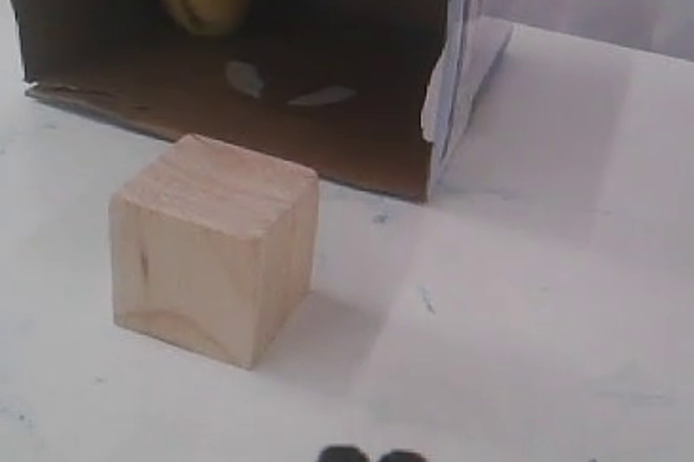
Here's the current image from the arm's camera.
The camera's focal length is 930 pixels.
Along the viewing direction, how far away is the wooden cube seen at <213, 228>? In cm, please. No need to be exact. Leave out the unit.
33
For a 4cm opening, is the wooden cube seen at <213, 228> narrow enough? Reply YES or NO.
NO
